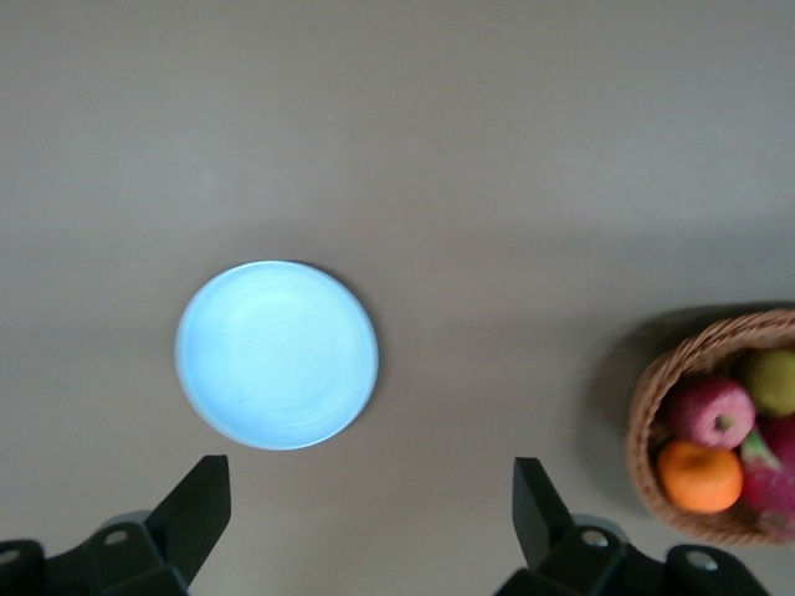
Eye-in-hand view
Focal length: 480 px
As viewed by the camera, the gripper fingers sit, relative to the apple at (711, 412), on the left.
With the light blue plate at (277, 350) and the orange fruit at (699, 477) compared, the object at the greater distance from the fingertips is the orange fruit.
